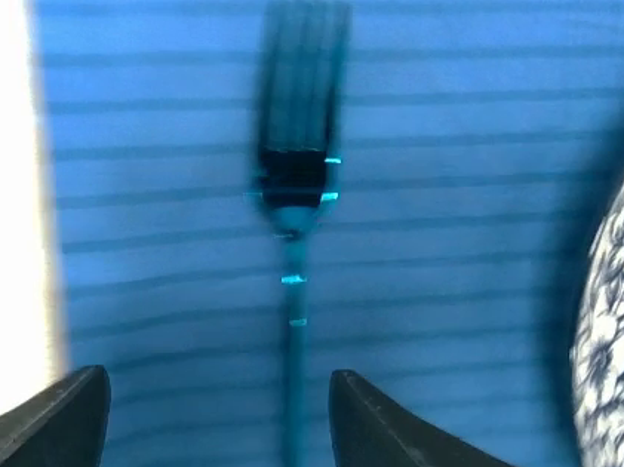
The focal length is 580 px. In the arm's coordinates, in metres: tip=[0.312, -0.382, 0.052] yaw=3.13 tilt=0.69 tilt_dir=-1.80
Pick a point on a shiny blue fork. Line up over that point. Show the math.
Shiny blue fork: at (294, 246)
Where the gripper would land: (209, 358)
Offset right in the image ≈ 0.024 m
Offset up in the image ≈ 0.031 m
Image right, in the arm's axes = (cos(yaw), sin(yaw)) = (cos(3.13), sin(3.13)) = (-1.000, 0.012)
Image up, in the arm's axes = (-sin(yaw), cos(yaw)) = (-0.012, -1.000)
Move = offset right · image right + offset up · image up = 0.024 · (-1.000, 0.012) + 0.031 · (-0.012, -1.000) = (-0.024, -0.031) m
Target = tip + move = (0.312, -0.382) + (-0.024, -0.031) = (0.288, -0.413) m
Distance to move = √((-0.024)² + (-0.031)²) = 0.039 m
Lined up to begin with (within 0.02 m)? 0.039 ≥ 0.02, so no
